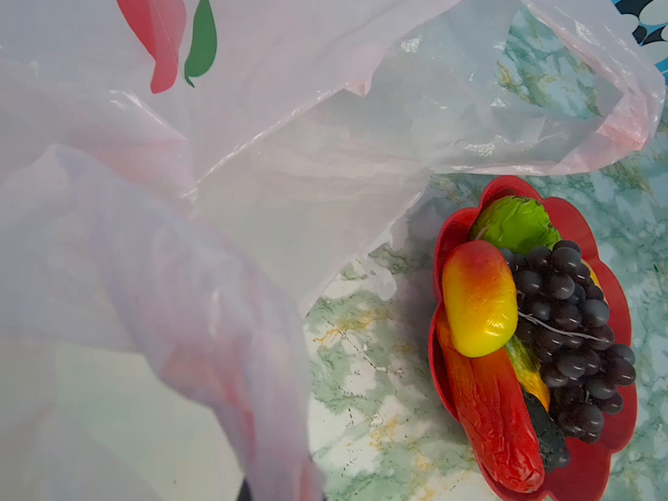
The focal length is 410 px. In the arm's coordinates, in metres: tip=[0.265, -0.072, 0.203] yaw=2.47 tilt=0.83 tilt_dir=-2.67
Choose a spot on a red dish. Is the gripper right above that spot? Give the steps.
Red dish: at (575, 486)
Where the gripper would land: (151, 380)
Offset right in the image ~ 0.328 m
Offset up in the image ~ -0.086 m
Image right, in the arm's axes = (cos(yaw), sin(yaw)) = (cos(2.47), sin(2.47)) = (-0.783, 0.622)
Image up, in the arm's axes = (-sin(yaw), cos(yaw)) = (-0.622, -0.783)
Move = offset right * image right + offset up * image up = 0.328 * (-0.783, 0.622) + (-0.086) * (-0.622, -0.783) = (-0.203, 0.271) m
New position = tip + move = (0.265, -0.072) + (-0.203, 0.271) = (0.062, 0.199) m
Length of the move = sqrt((-0.203)**2 + 0.271**2) = 0.339 m
Lined up (within 0.02 m)? 0.339 >= 0.02, so no
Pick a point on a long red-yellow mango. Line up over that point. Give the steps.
Long red-yellow mango: at (478, 276)
Where the gripper would land: (151, 380)
Offset right in the image ~ 0.199 m
Offset up in the image ~ 0.061 m
Image right, in the arm's axes = (cos(yaw), sin(yaw)) = (cos(2.47), sin(2.47)) = (-0.783, 0.622)
Image up, in the arm's axes = (-sin(yaw), cos(yaw)) = (-0.622, -0.783)
Move = offset right * image right + offset up * image up = 0.199 * (-0.783, 0.622) + 0.061 * (-0.622, -0.783) = (-0.194, 0.076) m
New position = tip + move = (0.265, -0.072) + (-0.194, 0.076) = (0.071, 0.004) m
Length of the move = sqrt((-0.194)**2 + 0.076**2) = 0.208 m
Already lined up (within 0.02 m)? 0.208 >= 0.02, so no
